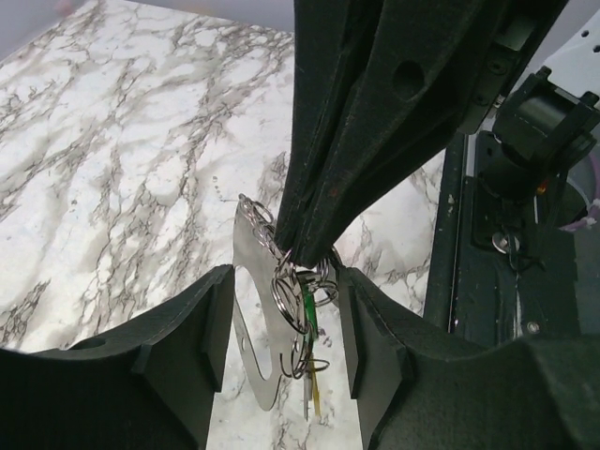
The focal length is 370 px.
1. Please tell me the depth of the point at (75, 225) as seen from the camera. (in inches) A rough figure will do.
16
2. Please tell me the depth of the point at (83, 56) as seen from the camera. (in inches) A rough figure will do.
24
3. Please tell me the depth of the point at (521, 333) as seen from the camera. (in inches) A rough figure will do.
14
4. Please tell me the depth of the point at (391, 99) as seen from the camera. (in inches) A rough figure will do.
4
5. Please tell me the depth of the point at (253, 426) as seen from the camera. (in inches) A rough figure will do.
12
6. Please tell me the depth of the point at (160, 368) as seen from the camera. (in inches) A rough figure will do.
3
